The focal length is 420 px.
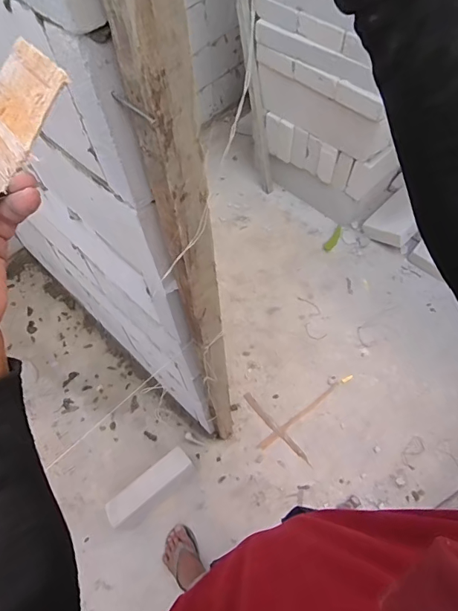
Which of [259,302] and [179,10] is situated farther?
[259,302]

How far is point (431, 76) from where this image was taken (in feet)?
0.806

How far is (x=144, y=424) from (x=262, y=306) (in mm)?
660

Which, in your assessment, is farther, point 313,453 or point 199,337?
point 313,453

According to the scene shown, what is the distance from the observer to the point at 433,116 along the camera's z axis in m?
0.263

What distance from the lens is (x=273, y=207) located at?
7.247 feet

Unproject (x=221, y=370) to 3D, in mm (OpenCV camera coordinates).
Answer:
(-16, 149, 971)

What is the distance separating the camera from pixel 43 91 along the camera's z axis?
9.67 inches

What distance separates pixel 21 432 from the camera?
11.72 inches

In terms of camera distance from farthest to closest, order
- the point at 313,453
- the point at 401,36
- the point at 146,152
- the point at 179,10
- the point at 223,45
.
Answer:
1. the point at 223,45
2. the point at 313,453
3. the point at 146,152
4. the point at 179,10
5. the point at 401,36

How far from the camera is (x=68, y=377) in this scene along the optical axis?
5.341ft

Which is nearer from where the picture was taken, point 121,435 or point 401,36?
point 401,36

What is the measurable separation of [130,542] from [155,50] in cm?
141.9

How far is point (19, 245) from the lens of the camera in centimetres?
184.3

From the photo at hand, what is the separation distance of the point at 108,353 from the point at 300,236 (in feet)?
3.330

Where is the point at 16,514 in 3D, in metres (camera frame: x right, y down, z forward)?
(-0.148, 0.146, 0.295)

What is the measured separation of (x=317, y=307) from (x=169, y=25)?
1516 millimetres

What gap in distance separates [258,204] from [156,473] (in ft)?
4.676

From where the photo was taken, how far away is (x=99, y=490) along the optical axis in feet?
4.686

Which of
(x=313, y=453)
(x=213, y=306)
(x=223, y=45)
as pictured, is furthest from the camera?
(x=223, y=45)

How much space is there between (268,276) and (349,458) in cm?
79.5

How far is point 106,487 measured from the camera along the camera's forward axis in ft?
4.725

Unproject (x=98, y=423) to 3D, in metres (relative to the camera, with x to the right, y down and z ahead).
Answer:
(-0.472, 0.426, 1.531)
